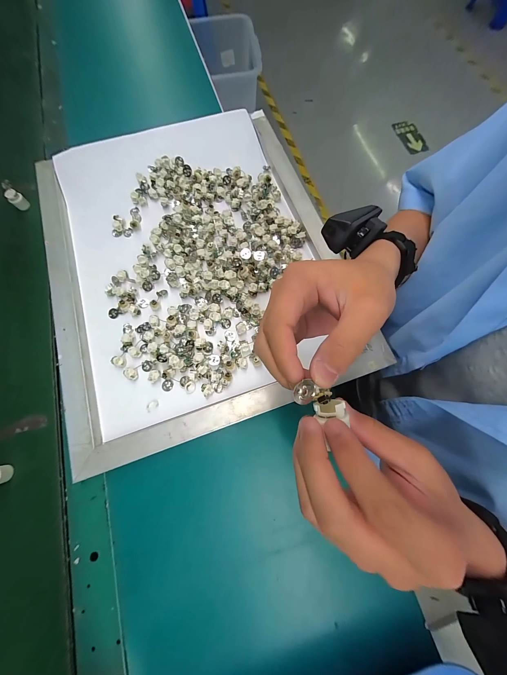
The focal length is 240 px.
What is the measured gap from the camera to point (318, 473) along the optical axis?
0.406ft

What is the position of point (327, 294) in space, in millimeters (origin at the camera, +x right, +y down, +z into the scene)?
(50, -29, 160)

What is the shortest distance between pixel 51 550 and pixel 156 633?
15.4 centimetres

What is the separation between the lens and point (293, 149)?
149.0cm

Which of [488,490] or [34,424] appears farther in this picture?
[34,424]

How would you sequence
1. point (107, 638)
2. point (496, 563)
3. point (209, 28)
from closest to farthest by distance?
point (496, 563) → point (107, 638) → point (209, 28)

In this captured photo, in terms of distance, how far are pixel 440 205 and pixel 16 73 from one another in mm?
818

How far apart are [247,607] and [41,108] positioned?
91.4cm

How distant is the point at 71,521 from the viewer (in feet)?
0.917

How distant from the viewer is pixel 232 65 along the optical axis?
1.389 m

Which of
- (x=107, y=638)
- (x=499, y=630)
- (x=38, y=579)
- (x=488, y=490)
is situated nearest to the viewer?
(x=499, y=630)

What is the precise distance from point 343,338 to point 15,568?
17.16 inches

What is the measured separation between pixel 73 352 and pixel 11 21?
88.6 cm

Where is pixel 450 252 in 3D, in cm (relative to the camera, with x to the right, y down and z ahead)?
(19.9, -8.6, 24.3)

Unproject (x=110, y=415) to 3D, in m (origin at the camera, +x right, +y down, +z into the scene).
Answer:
(-0.180, 0.097, 0.301)

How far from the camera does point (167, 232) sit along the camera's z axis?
39.2 centimetres

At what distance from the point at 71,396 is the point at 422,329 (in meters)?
0.424

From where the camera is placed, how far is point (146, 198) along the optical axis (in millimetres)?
408

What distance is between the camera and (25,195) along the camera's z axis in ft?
1.377

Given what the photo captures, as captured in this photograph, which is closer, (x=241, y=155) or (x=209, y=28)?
(x=241, y=155)

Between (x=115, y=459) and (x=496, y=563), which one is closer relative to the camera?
(x=496, y=563)

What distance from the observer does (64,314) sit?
333 mm

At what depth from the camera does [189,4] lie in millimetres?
1514
